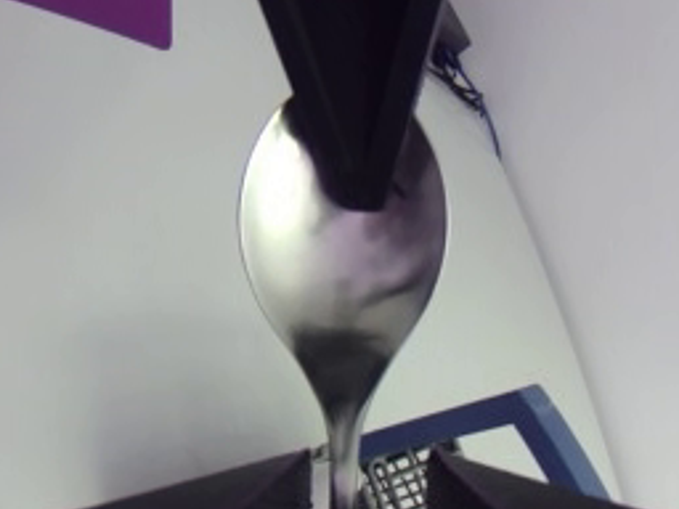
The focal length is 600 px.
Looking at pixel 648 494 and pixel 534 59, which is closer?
pixel 648 494

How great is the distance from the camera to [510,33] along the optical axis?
932 millimetres

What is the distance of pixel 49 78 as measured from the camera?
15.21 inches

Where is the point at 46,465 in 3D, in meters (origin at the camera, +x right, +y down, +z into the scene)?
(-0.147, 0.101, 0.261)

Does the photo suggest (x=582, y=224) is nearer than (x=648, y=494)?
No

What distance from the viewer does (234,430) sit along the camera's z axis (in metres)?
0.349

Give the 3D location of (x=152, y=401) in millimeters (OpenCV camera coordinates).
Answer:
(-106, 81, 322)

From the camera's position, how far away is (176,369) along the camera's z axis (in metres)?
0.344

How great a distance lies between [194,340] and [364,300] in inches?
10.47

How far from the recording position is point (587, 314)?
2.467 ft

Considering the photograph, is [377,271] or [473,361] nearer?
[377,271]

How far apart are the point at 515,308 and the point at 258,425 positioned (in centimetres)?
41.0

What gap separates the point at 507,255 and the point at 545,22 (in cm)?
42.1

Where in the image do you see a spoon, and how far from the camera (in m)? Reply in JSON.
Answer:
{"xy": [343, 258], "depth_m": 0.121}

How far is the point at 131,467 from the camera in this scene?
0.292 metres

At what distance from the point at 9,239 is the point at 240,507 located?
11.98 inches

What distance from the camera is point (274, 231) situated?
122 millimetres

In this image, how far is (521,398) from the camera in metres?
0.184
